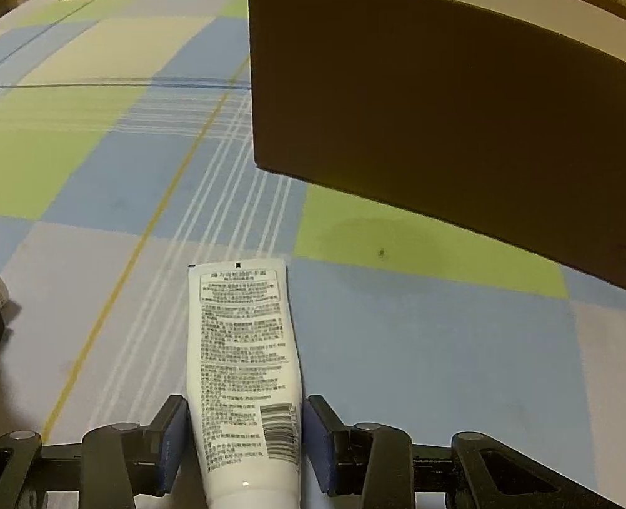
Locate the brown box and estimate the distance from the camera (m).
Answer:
(465, 137), 0.215 m

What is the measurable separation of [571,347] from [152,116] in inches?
12.01

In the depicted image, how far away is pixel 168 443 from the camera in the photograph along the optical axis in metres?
0.102

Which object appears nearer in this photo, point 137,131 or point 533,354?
point 533,354

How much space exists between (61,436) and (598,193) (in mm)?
267

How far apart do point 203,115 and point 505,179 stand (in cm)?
20.9

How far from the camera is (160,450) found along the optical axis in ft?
0.307

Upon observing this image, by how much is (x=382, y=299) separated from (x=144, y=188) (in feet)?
0.487

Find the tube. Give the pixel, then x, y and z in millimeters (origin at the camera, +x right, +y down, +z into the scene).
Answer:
[243,381], at (-22, 41, 146)

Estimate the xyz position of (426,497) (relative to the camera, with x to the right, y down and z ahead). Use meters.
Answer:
(0.040, 0.079, 0.137)

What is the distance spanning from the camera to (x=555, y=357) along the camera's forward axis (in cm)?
19.8

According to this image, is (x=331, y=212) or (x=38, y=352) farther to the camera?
(x=331, y=212)

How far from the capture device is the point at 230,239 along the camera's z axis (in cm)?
23.3

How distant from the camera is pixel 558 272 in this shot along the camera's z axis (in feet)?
0.775

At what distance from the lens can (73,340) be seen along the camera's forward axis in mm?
183

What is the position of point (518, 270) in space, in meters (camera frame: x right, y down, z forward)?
(0.111, 0.007, 0.235)

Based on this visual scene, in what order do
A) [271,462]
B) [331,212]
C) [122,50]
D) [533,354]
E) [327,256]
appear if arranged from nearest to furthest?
[271,462] → [533,354] → [327,256] → [331,212] → [122,50]

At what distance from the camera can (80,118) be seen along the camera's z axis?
31.5 cm

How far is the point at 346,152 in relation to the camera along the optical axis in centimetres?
24.7
